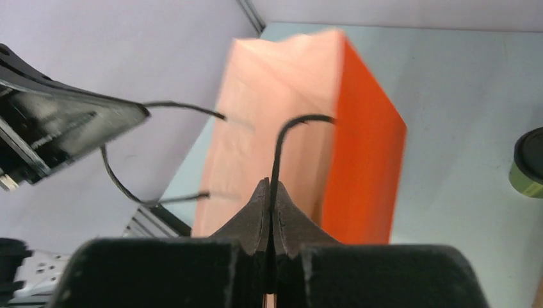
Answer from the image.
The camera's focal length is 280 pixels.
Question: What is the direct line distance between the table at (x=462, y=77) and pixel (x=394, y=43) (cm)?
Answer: Estimated: 19.0 centimeters.

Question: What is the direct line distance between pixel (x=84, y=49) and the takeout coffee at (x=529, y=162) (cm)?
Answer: Estimated: 86.0 centimeters.

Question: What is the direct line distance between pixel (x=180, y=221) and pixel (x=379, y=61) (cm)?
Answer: Estimated: 68.4 centimeters.

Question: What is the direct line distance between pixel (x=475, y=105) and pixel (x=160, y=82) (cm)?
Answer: Estimated: 77.2 centimeters.

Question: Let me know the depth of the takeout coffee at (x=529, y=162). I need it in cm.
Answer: Maybe 38.0 centimeters.

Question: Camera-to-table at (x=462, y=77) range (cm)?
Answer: It's 58.8 centimeters away.

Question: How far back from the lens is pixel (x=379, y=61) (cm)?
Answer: That's 69.9 centimeters.

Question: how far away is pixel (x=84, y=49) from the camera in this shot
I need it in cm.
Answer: Roughly 62.2 centimeters from the viewpoint.

